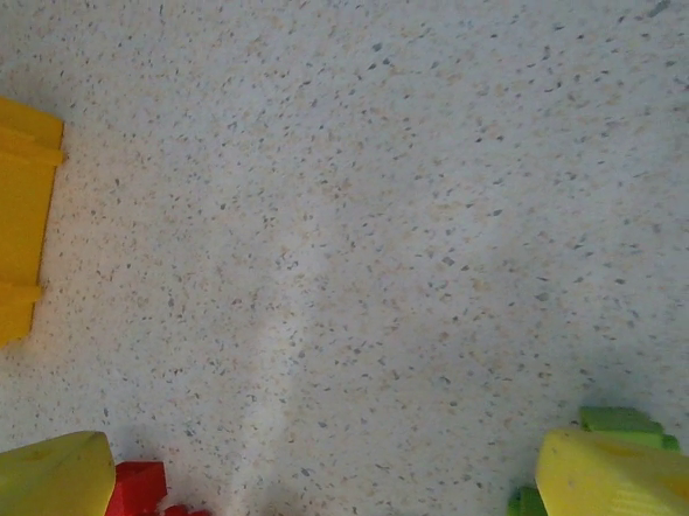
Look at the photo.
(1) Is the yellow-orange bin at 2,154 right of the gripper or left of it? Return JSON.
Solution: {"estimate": "left"}
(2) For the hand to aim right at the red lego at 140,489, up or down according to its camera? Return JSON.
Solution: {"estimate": "down"}
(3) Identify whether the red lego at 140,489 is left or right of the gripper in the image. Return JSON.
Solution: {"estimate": "left"}
